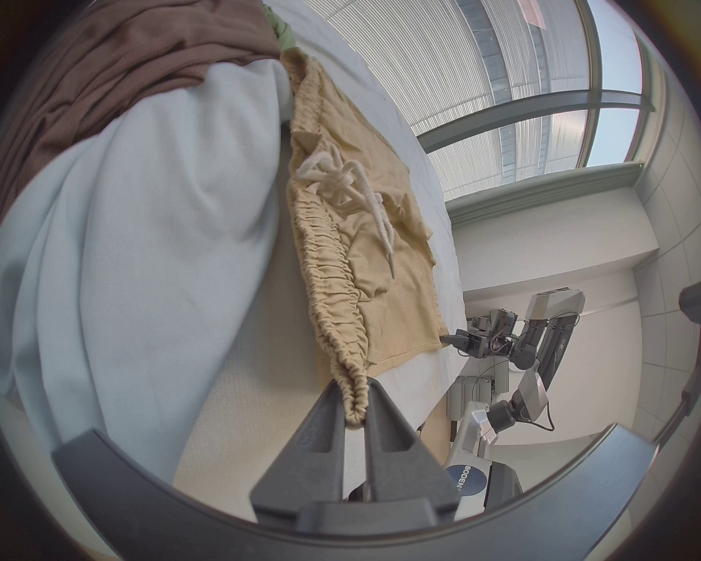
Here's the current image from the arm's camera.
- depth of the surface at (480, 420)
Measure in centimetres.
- 36.6 centimetres.
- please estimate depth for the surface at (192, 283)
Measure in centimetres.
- 6.8 centimetres.
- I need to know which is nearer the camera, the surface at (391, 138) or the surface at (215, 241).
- The surface at (215, 241).
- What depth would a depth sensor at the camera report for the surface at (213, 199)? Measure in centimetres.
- 8.4 centimetres.
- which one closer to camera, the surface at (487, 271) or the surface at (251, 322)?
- The surface at (251, 322).
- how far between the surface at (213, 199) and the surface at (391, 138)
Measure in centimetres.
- 58.0 centimetres.
